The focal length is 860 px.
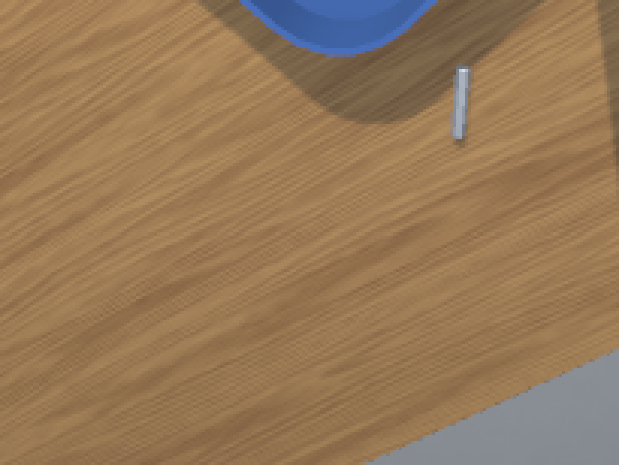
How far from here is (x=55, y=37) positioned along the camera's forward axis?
43.2 cm

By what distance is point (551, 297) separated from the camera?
1.580ft

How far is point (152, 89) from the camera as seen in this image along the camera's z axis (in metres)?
0.440

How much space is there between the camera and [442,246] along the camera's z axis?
0.471 m

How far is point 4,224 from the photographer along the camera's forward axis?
0.498 metres

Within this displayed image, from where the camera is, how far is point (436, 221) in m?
0.463

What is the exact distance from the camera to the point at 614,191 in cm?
43.8
